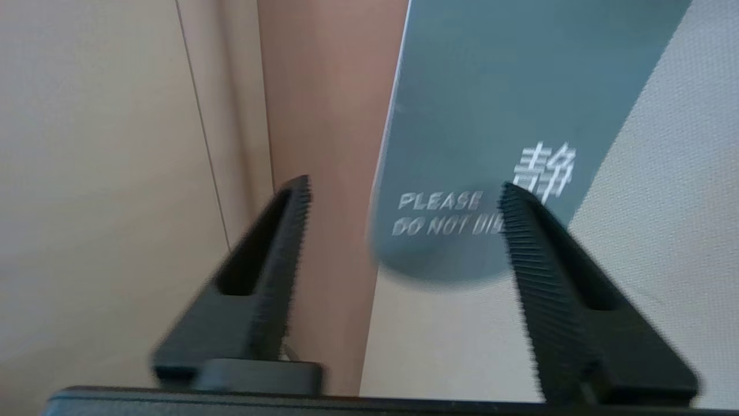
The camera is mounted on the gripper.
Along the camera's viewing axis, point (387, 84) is 14 in out.
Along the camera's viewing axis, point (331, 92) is 17 in out.
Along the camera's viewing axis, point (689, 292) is 7 in out.
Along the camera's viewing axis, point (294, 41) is 18 in out.
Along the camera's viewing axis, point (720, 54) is 6 in out.
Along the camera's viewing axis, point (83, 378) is 22 in out.
